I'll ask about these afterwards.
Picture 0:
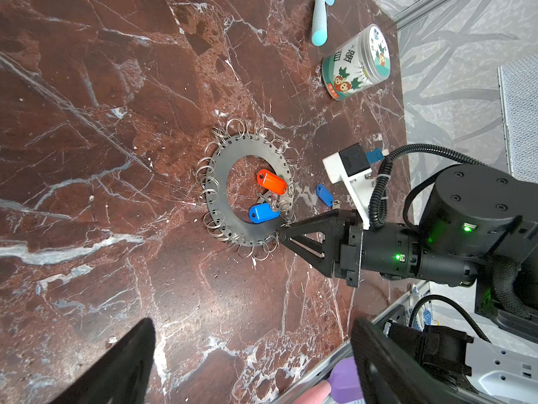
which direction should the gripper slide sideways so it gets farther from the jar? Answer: Left.
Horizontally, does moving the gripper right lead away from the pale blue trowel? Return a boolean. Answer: False
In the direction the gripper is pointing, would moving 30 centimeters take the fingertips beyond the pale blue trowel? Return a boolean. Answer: False
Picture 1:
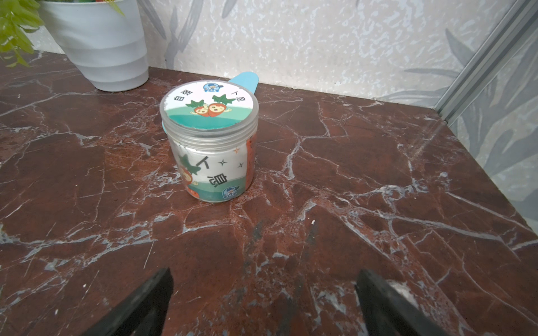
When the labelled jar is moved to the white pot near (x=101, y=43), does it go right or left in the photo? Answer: Left.
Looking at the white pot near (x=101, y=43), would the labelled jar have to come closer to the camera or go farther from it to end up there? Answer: Farther.
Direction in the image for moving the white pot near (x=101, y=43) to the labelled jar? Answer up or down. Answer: Down.
